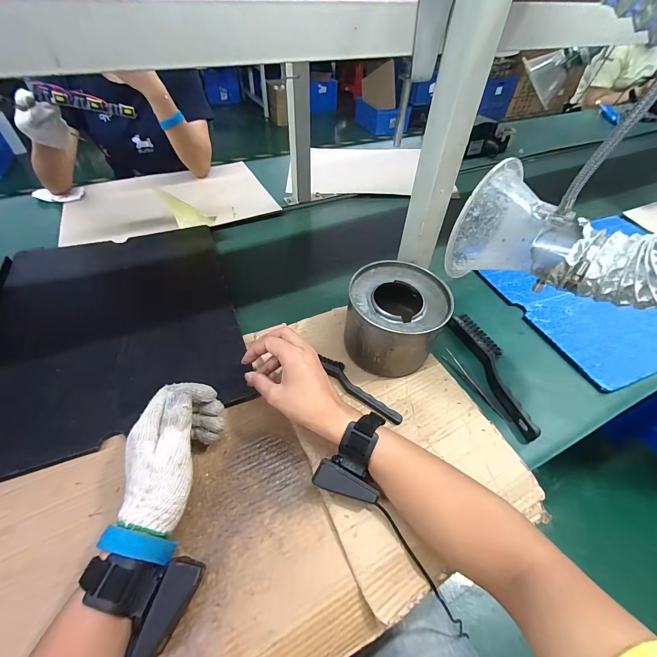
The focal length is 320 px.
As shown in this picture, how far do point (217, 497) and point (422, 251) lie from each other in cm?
42.4

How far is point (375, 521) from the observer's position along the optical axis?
0.350 meters

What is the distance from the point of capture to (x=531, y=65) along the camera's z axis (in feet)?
3.298

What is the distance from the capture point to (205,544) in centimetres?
33.5

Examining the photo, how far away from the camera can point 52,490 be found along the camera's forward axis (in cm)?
36.6

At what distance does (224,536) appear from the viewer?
0.341 metres

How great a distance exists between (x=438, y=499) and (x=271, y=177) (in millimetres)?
913

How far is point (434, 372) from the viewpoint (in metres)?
0.482

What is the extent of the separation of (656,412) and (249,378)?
1.331m

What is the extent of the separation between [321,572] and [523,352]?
43.2 cm

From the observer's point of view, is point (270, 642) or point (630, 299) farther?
point (630, 299)

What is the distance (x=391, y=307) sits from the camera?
52.2 centimetres

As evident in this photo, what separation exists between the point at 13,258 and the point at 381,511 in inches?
30.73

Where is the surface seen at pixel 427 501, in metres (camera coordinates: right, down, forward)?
(0.098, 0.172, 0.317)

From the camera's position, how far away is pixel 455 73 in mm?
329

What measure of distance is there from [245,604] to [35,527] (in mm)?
243

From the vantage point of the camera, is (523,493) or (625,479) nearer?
(523,493)

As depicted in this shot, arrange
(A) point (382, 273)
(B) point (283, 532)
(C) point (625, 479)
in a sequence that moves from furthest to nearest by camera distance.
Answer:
(C) point (625, 479) > (A) point (382, 273) > (B) point (283, 532)

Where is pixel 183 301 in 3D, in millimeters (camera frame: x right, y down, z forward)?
(-257, -48, 565)

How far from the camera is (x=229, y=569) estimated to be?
1.061 feet

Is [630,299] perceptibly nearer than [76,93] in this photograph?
Yes

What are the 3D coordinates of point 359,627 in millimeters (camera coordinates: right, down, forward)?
(31, 294, 314)

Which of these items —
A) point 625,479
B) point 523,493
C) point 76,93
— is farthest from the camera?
point 625,479
